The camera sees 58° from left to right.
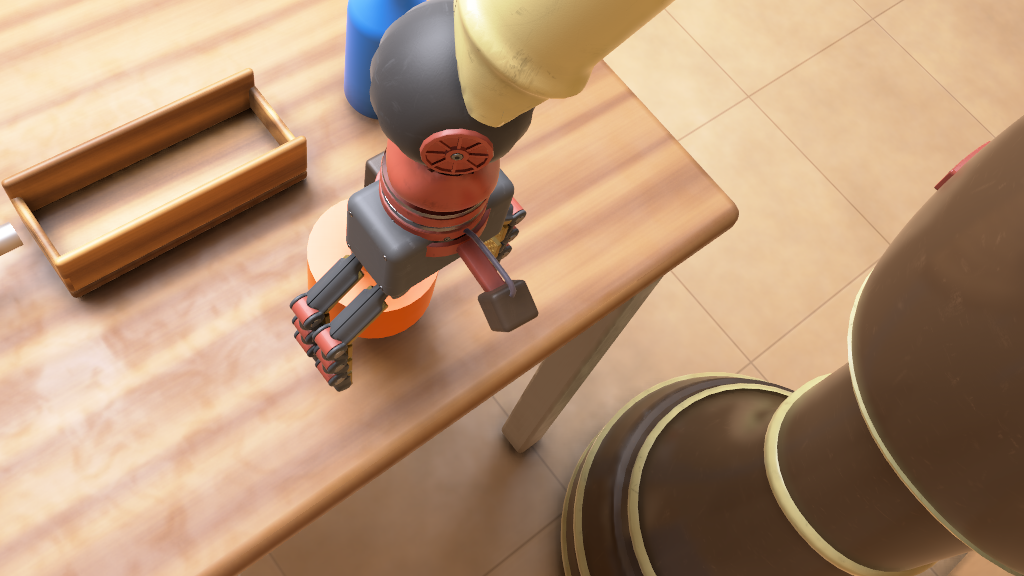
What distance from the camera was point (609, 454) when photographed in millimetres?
1457

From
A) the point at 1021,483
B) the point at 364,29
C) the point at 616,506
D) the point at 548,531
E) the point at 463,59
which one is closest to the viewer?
the point at 463,59

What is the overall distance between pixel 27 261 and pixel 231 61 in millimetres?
261

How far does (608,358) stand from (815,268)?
0.50m

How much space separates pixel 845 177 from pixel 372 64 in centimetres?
174.9

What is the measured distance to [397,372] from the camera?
2.533 ft

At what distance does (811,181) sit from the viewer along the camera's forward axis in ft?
6.48

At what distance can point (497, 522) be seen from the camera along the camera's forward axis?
153.8 cm

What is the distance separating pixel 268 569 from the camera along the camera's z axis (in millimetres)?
1440

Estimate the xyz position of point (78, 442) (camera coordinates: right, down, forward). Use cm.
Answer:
(-32.7, 11.7, 70.1)

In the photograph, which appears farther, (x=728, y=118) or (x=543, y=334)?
(x=728, y=118)

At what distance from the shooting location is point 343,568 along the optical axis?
57.52 inches

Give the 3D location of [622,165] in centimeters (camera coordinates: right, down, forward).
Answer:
(10.8, -12.0, 90.7)

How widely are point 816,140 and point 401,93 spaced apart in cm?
177.6

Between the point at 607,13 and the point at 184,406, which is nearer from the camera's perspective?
the point at 607,13

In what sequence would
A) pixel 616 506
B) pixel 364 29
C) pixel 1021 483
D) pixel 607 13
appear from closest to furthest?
pixel 607 13
pixel 1021 483
pixel 364 29
pixel 616 506

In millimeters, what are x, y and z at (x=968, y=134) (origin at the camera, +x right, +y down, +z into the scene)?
(1045, -351, 2122)

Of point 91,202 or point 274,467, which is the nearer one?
point 274,467

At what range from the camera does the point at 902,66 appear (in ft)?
7.14

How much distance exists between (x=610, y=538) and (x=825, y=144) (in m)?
1.09

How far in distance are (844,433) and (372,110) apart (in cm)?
58.8

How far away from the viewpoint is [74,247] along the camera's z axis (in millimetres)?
754

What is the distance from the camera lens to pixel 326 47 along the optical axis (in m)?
0.90
